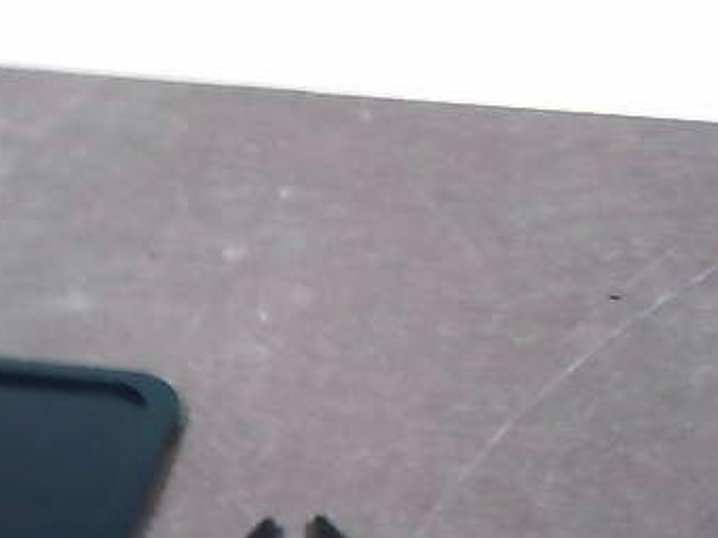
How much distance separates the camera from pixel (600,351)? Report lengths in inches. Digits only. 16.7
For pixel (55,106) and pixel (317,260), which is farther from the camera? pixel (55,106)
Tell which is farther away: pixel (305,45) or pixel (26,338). pixel (305,45)
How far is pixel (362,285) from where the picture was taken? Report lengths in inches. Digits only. 18.2
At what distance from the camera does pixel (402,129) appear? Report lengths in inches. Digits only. 26.1
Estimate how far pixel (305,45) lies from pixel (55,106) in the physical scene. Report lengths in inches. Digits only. 7.2
